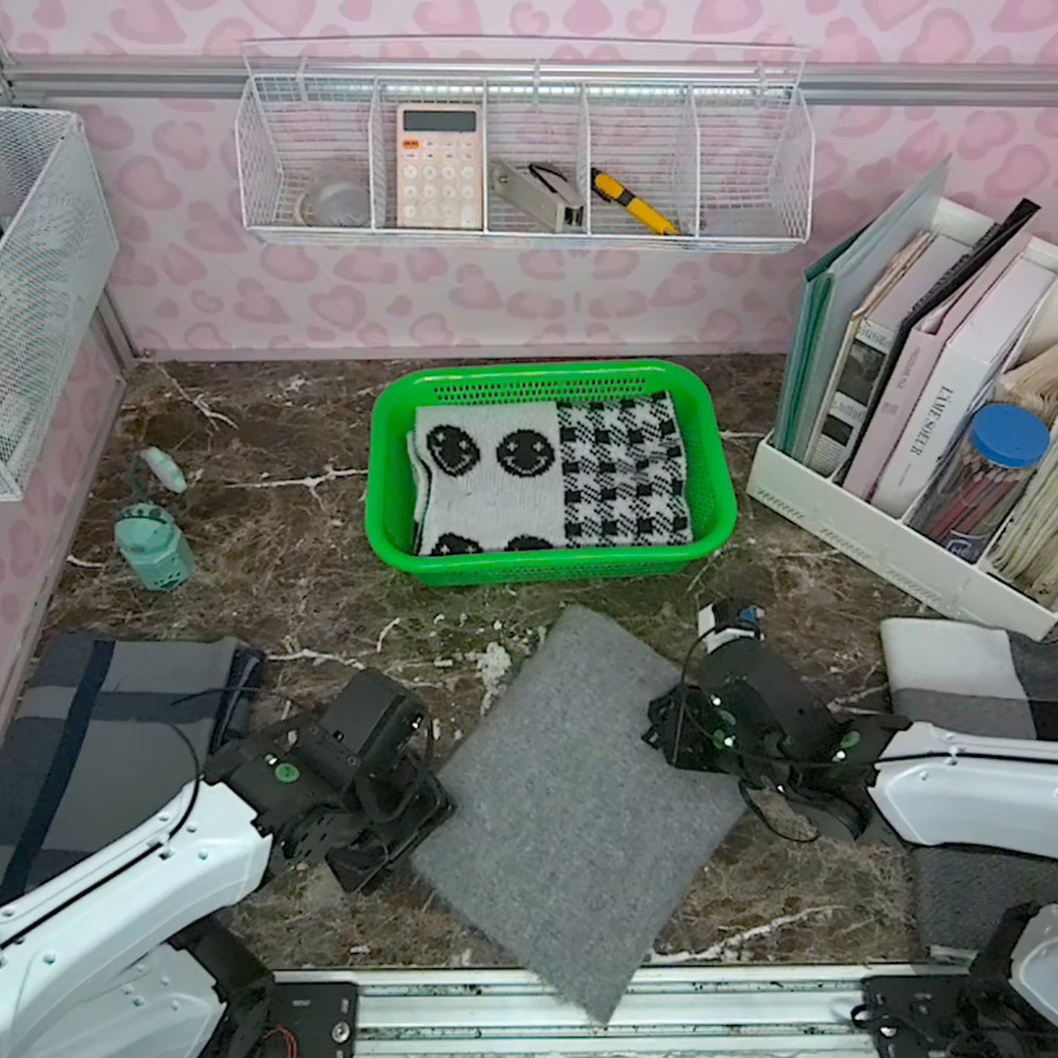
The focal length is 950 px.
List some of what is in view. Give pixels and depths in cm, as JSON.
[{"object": "black white smiley scarf", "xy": [608, 470], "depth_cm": 104.9}, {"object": "pink white book", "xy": [895, 460], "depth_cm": 98.8}, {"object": "pink white calculator", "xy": [431, 193], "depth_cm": 97.0}, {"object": "green plastic basket", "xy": [710, 464], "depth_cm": 101.9}, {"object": "green binder folder", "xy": [838, 286], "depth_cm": 85.0}]
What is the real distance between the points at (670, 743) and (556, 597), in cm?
24.6
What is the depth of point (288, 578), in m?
1.026
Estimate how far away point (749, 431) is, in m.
1.153
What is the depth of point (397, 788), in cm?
75.8
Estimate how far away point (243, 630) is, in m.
0.990
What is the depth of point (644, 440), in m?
1.066
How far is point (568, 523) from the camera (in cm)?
100.0
